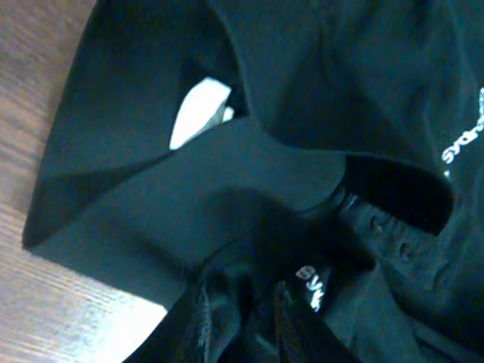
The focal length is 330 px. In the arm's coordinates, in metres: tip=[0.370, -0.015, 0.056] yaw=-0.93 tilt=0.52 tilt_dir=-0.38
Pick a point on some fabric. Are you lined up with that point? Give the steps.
Fabric: at (397, 101)
Spot straight below the gripper: (186, 235)
Error right in the image ≈ 0.128 m
Error up in the image ≈ 0.062 m
Image right, in the arm's axes = (cos(yaw), sin(yaw)) = (cos(-0.93), sin(-0.93)) = (0.598, -0.802)
Image up, in the arm's axes = (-sin(yaw), cos(yaw)) = (0.802, 0.598)
Move = error right * image right + error up * image up = 0.128 * (0.598, -0.802) + 0.062 * (0.802, 0.598) = (0.126, -0.066) m
Target = tip + move = (0.370, -0.015) + (0.126, -0.066) = (0.496, -0.081) m
Length of the move = sqrt(0.126^2 + (-0.066)^2) = 0.142 m
Lined up (within 0.02 m)? 0.142 >= 0.02, so no
